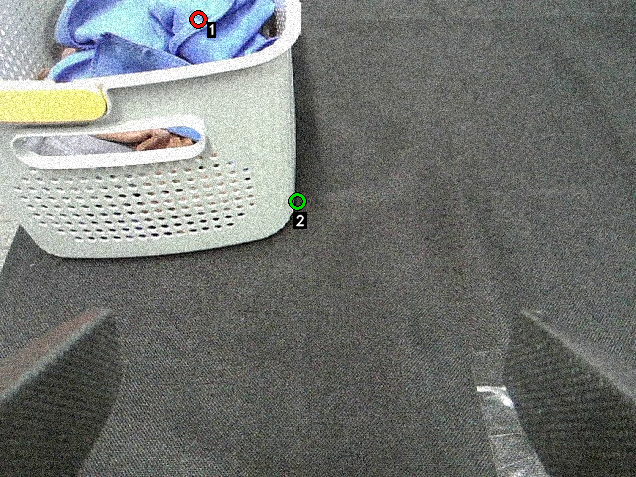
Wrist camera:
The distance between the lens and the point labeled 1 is 49.8 cm.
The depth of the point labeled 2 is 47.8 cm.
